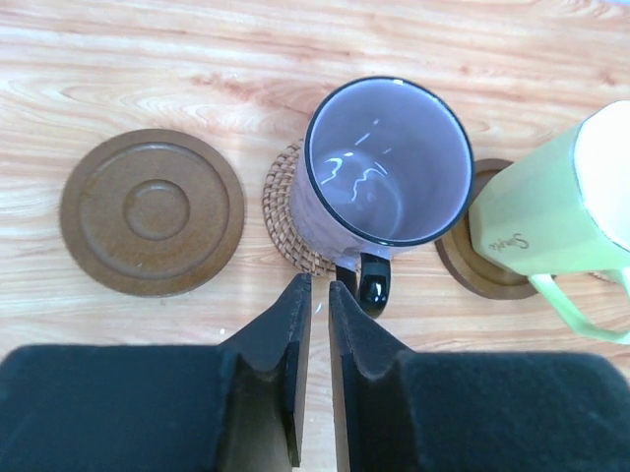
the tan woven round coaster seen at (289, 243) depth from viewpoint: 26.1 cm
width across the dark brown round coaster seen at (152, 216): 10.9 cm
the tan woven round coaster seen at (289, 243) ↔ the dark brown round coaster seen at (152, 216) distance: 9.0 cm
